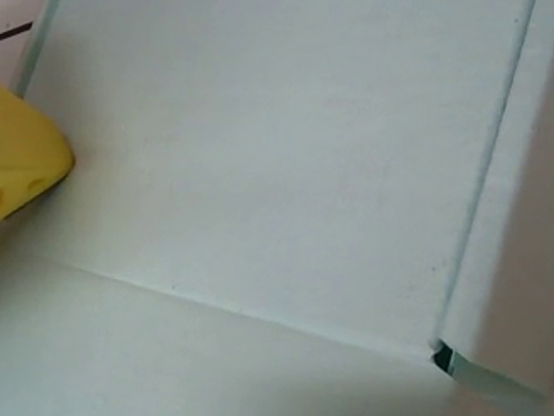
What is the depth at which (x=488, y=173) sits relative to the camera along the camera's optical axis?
95mm

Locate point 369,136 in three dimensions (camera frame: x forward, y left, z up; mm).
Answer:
(111, -15, 12)

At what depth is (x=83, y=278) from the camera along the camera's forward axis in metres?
0.145

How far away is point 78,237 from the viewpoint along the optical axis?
152mm

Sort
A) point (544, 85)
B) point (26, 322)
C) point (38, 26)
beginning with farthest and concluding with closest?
point (38, 26), point (26, 322), point (544, 85)

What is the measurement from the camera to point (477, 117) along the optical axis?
9.9 cm

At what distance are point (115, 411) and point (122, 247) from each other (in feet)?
0.113

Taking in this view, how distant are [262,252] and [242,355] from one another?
0.059 ft

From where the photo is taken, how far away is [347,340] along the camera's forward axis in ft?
0.325

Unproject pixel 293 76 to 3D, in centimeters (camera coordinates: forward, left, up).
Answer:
(12.7, -0.3, 2.4)

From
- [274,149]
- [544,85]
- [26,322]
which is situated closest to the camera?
[544,85]

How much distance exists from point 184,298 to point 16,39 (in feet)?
0.714

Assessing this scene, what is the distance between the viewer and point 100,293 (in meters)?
0.139

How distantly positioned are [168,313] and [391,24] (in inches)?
2.57

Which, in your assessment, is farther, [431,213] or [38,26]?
[38,26]

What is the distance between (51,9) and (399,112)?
12.8 centimetres

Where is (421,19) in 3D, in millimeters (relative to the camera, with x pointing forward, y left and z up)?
(112, -24, 31)

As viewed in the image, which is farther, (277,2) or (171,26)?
(171,26)

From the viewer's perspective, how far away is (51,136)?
16.2cm

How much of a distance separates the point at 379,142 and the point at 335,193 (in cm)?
1.1

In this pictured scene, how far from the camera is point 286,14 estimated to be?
13.3 cm

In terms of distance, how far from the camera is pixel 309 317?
10.5 cm

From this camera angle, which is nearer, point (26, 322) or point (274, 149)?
point (274, 149)
